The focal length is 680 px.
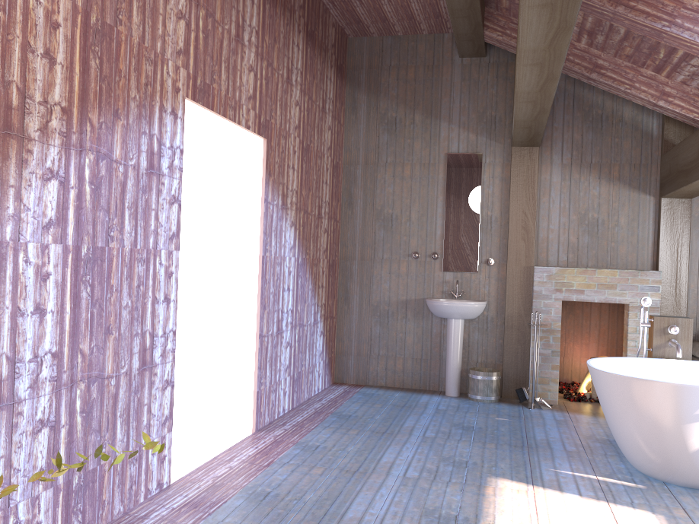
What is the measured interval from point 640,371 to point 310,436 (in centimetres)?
243

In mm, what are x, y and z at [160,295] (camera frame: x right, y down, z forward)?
(-996, 176, 3536)

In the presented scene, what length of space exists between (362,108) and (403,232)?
1373mm

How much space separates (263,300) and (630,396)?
2.56m

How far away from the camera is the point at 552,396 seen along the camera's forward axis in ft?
21.0

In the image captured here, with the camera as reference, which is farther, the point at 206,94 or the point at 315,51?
the point at 315,51

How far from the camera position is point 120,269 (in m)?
3.17

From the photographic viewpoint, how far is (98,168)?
2973 mm

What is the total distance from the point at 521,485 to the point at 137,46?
125 inches

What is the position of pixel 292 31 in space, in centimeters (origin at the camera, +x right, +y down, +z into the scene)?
(-45, -185, 541)

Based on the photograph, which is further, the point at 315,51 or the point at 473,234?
the point at 473,234

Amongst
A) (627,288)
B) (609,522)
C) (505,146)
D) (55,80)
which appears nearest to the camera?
(55,80)

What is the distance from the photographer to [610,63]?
5863mm

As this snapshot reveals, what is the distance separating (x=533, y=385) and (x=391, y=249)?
1.93 m

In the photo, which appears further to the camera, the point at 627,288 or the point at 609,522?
the point at 627,288

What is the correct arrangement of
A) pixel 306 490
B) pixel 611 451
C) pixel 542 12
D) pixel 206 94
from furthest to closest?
1. pixel 611 451
2. pixel 206 94
3. pixel 306 490
4. pixel 542 12

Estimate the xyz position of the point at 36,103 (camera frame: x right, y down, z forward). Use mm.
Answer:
(-1202, -607, 2573)

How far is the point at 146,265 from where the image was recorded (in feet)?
11.1

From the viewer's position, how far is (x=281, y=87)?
520 centimetres

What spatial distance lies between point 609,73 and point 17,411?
5305 mm

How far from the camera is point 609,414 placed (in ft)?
14.1

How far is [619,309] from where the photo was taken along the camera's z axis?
759 centimetres

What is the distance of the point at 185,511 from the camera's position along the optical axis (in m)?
3.33
